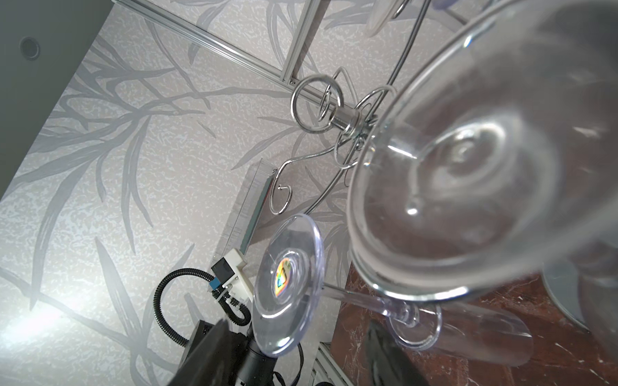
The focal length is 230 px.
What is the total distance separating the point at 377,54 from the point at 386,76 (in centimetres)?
7.6

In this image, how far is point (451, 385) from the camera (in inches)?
14.16

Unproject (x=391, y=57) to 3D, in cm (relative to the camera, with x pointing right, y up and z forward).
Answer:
(21.3, 33.4, 62.8)

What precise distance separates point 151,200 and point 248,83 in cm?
46.2

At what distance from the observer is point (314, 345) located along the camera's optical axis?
738mm

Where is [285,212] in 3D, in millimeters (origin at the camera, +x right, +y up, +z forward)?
(-80, -62, 763)

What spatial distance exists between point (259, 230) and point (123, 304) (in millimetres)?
405

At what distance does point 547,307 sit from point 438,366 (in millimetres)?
179

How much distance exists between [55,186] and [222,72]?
0.554m

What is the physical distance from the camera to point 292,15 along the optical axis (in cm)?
59.6

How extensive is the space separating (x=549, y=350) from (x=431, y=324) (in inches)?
9.31

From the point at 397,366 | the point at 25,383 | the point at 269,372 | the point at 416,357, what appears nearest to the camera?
the point at 397,366

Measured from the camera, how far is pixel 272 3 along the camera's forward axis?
58.3cm

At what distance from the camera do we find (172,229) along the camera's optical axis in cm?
64.6

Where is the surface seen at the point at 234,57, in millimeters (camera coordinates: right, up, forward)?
(-249, 418, 756)

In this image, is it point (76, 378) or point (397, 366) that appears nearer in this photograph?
point (397, 366)

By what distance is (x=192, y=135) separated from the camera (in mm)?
696

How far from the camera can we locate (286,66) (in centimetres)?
73.5

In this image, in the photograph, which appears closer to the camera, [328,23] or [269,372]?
[269,372]

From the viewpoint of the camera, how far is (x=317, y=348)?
0.739 meters

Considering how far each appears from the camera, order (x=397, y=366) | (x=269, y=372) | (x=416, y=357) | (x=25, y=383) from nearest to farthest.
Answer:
(x=397, y=366)
(x=269, y=372)
(x=416, y=357)
(x=25, y=383)

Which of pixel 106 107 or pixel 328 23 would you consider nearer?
pixel 328 23

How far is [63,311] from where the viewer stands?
542 millimetres
